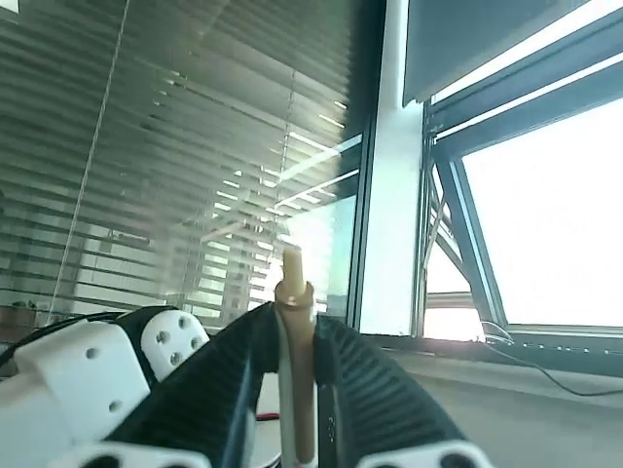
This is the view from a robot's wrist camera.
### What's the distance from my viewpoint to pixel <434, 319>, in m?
Roughly 0.84 m from the viewpoint.

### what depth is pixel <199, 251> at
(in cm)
I'd say 72 cm.

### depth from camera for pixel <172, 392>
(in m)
0.09 m, roughly.

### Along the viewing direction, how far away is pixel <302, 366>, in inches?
Around 5 in.

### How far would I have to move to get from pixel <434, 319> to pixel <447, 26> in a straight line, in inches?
Best guess: 21 in.

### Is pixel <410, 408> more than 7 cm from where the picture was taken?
yes

